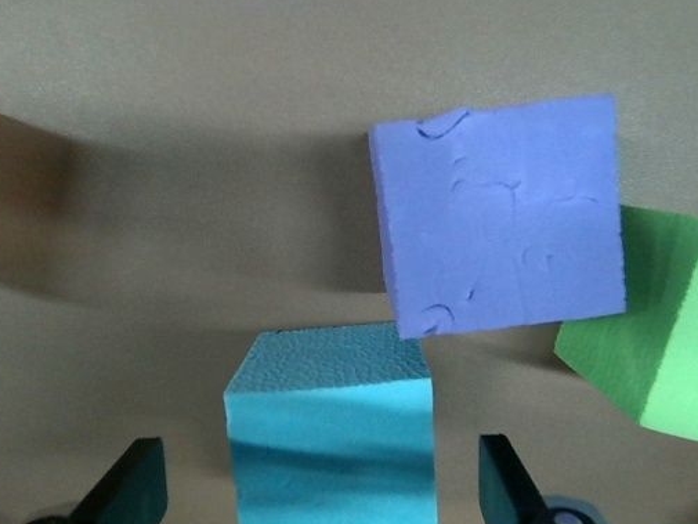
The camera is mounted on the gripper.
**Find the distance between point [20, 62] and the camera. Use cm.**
19.2

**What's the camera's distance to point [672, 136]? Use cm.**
19.2

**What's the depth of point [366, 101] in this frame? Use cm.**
19.2

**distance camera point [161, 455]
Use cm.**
14.9

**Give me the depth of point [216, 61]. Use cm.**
19.1

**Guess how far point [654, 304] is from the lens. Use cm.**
15.1

